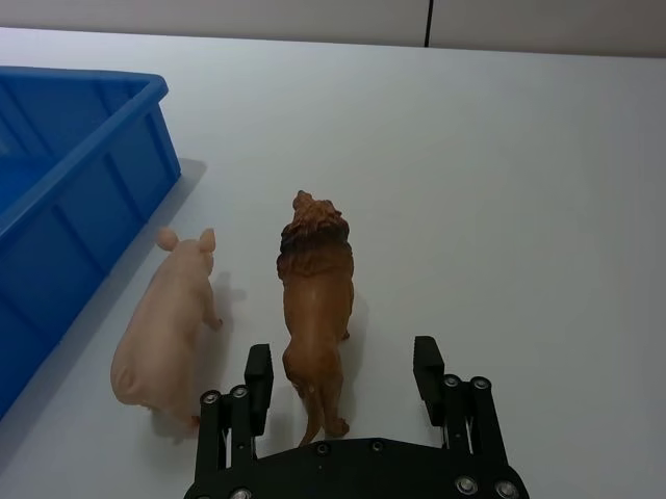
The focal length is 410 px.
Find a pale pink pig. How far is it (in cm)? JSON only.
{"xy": [168, 327], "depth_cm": 16.2}
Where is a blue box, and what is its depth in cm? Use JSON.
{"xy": [73, 187], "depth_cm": 20.4}
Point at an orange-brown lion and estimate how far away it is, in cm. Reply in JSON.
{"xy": [317, 301], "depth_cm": 16.0}
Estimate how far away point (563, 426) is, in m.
0.172
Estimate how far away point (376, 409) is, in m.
0.182
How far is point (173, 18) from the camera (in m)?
0.513
